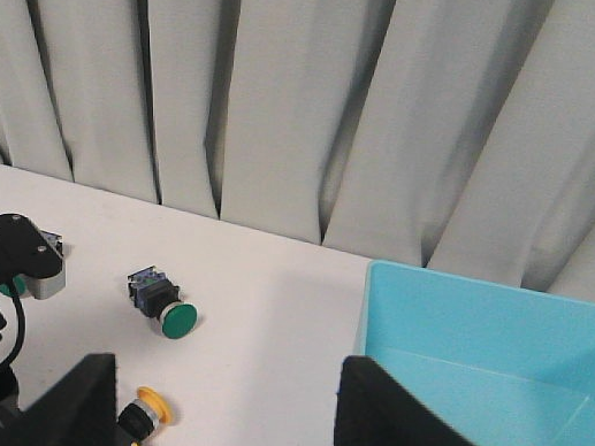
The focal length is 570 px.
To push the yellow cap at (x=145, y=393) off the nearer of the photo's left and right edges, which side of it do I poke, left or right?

right

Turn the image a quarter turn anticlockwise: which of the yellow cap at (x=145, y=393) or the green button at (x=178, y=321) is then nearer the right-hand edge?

the yellow cap

